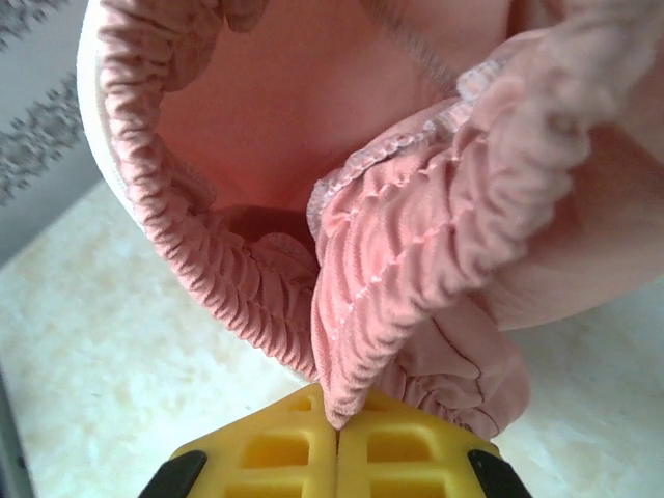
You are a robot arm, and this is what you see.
The range from the camera to the point at <431, 423> is 72 mm.
The point at <193, 396> sits 331 mm from the camera.
Measured from the camera, the closer of the point at <82, 435> and the point at <60, 315> is the point at <82, 435>.
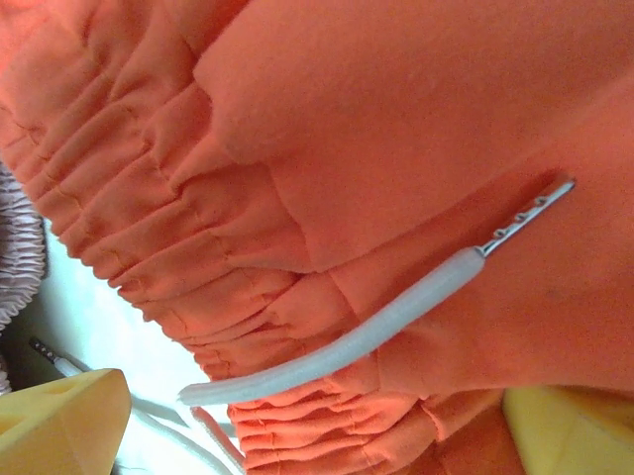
The range from the camera to the point at <193, 290> is 78 mm.
The point at <56, 411> sits 69 mm from the camera.
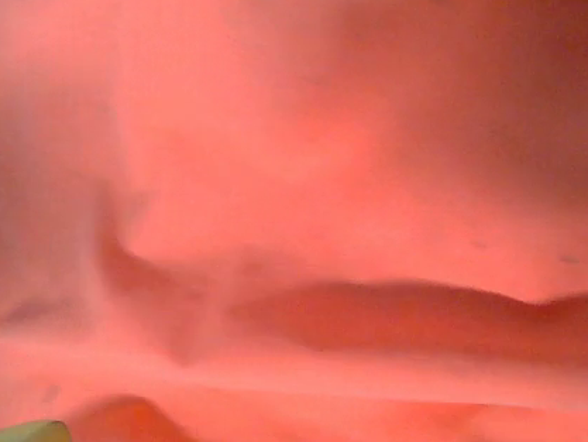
The range from the camera to the point at <350, 297> is 186 mm.
The point at <239, 71> sits 209 mm from the camera.
